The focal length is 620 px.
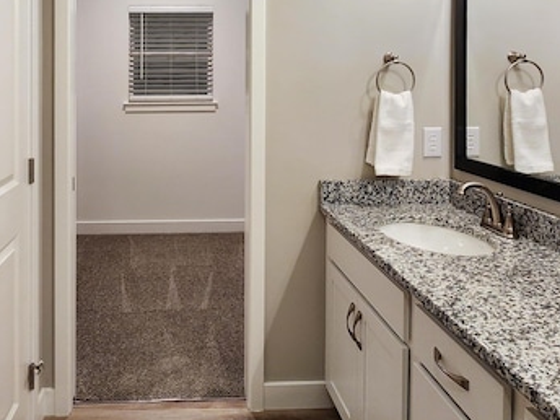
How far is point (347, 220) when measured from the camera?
7.30ft

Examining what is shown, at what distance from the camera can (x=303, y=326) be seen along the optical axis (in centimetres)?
263

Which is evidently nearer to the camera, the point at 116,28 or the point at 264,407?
the point at 264,407

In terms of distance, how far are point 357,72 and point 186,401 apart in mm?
1547

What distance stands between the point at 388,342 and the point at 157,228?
162 inches

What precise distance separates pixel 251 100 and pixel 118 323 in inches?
68.0

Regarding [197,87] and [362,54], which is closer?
[362,54]

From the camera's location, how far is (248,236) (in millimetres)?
2563

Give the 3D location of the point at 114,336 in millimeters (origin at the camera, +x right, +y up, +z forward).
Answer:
(-869, -655, 3366)

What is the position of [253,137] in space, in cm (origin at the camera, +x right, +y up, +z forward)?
(-11, 29, 246)

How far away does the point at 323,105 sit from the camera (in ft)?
8.14

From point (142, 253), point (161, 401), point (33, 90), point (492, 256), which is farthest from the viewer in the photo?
point (142, 253)

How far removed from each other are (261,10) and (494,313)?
5.16 ft

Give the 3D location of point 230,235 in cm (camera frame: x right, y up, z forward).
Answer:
(-44, -22, 562)

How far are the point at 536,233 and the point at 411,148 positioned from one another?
2.24 feet

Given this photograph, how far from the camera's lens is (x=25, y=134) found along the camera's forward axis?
7.20 ft

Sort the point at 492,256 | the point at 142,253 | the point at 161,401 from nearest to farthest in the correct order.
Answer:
the point at 492,256
the point at 161,401
the point at 142,253

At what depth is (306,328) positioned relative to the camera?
2.63 metres

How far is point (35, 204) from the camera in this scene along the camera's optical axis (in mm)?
2335

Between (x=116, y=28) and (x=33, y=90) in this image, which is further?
(x=116, y=28)

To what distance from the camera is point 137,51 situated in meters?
5.32

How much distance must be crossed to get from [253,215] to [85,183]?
336 centimetres

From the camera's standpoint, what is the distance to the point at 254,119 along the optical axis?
2.45 m
